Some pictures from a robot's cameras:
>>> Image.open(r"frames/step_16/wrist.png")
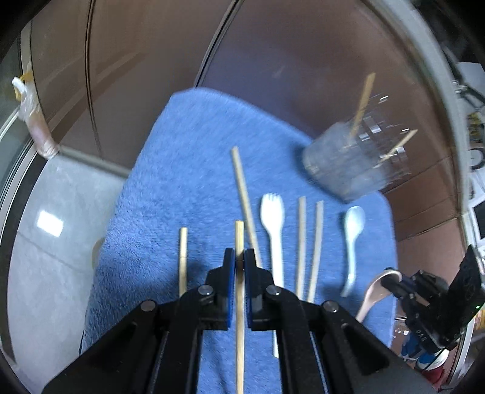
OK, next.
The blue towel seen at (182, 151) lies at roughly 7.8 inches from the camera.
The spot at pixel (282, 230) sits 8.5 inches from the camera.
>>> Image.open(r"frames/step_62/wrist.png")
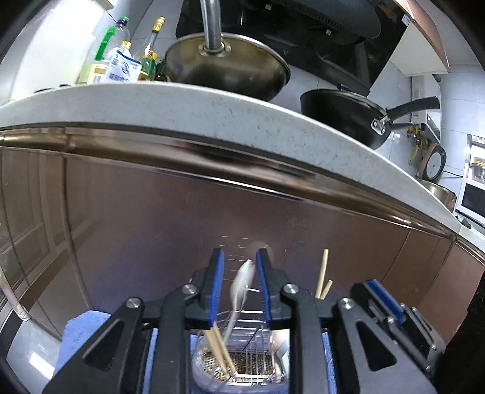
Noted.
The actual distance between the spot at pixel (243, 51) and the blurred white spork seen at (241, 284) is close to 14.7 inches.
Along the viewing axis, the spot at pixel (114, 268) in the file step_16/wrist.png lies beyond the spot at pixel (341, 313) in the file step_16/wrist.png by 2.7 inches.
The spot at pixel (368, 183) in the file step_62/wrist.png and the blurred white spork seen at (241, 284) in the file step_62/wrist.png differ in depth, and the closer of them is the blurred white spork seen at (241, 284) in the file step_62/wrist.png.
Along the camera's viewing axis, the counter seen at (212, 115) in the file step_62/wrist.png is 5.7 inches out.
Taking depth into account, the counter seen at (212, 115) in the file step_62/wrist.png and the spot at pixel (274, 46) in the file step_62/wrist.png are 26.4 inches apart.
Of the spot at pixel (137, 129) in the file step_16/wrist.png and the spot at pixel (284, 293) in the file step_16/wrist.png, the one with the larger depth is the spot at pixel (137, 129) in the file step_16/wrist.png.
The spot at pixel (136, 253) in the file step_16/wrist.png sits 5.5 inches from the camera.
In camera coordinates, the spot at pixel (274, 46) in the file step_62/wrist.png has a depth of 20.5 inches.
